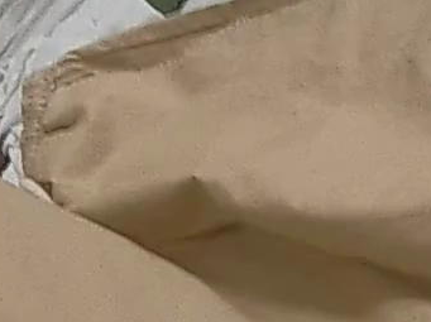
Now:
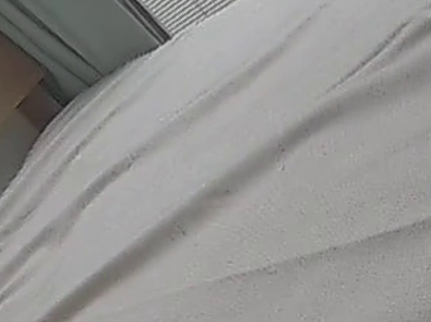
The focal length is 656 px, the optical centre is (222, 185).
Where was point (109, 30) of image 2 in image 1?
out of view
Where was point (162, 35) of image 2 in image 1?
out of view
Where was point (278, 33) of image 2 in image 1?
out of view
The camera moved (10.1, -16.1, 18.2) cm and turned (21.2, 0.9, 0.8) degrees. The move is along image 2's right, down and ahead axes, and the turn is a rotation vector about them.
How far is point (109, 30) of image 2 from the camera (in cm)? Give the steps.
Match in image 1: out of view, so can't triangulate
Depth ≈ 124.9 cm
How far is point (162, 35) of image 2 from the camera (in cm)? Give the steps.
Match in image 1: out of view, so can't triangulate
Depth ≈ 128.6 cm
